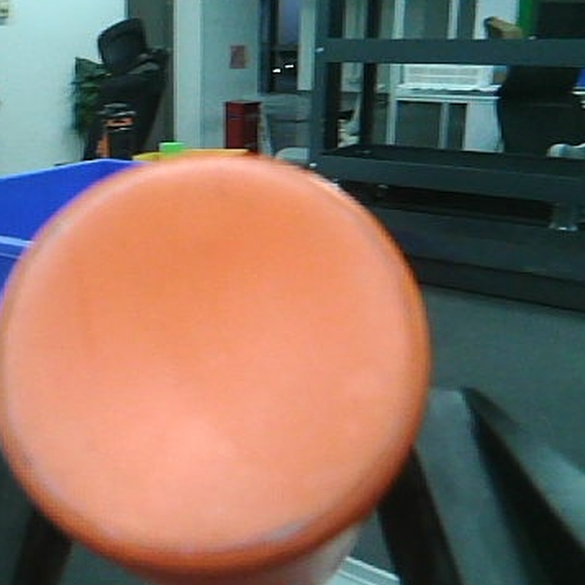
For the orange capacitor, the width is 0.048 m.
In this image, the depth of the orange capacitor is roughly 0.087 m.
